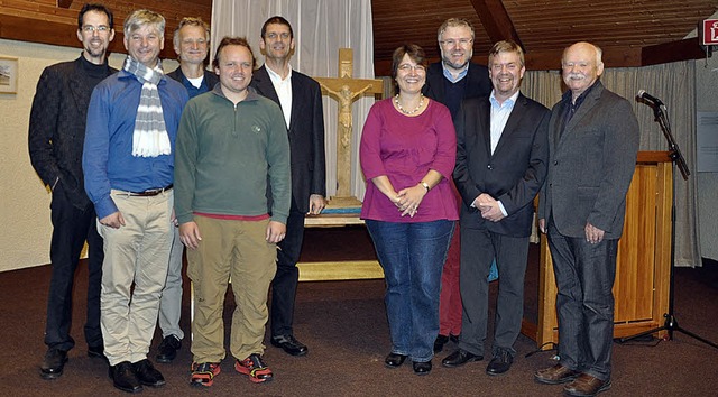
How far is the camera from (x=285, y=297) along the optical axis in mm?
3613

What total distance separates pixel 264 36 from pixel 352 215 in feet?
4.19

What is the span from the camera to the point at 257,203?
3.03 meters

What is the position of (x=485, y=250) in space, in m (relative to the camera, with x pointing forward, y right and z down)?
(3.32, 0.59, 0.24)

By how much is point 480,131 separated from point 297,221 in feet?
3.25

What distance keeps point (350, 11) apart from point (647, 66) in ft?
9.76

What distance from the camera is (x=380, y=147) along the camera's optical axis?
10.3 feet

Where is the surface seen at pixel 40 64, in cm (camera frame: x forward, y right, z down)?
(593, -264, -111)

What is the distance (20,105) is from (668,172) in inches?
194

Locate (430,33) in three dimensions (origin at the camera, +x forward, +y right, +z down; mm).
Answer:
(7652, 762, -1771)

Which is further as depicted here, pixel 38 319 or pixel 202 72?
pixel 38 319

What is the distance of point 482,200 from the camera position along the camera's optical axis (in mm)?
3176

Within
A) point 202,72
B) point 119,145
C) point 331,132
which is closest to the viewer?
point 119,145

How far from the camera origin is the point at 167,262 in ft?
10.1

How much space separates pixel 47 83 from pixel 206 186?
2.81ft

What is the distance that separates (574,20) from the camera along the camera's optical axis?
664 centimetres

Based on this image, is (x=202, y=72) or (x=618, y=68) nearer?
(x=202, y=72)

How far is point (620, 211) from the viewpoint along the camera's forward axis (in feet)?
9.73

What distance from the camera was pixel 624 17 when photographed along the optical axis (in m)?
6.37

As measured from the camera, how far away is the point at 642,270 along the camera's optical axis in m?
3.86

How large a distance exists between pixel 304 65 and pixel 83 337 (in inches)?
115

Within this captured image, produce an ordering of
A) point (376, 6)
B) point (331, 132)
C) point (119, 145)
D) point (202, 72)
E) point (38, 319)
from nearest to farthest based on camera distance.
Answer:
point (119, 145) → point (202, 72) → point (38, 319) → point (331, 132) → point (376, 6)
